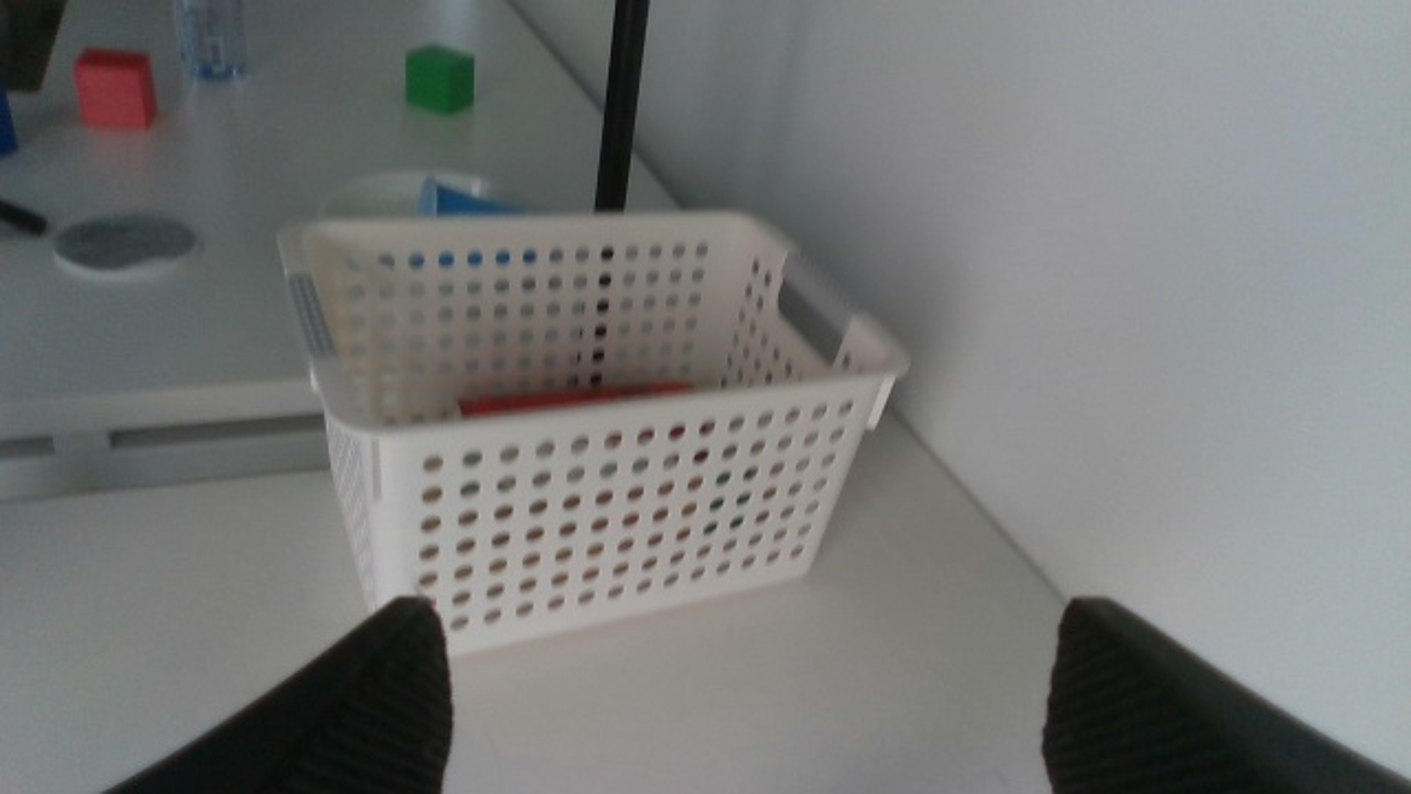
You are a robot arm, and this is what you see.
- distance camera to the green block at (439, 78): 39.4 inches.
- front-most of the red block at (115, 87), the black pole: The black pole.
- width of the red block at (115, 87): 2.4 inches.
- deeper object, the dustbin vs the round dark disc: The round dark disc.
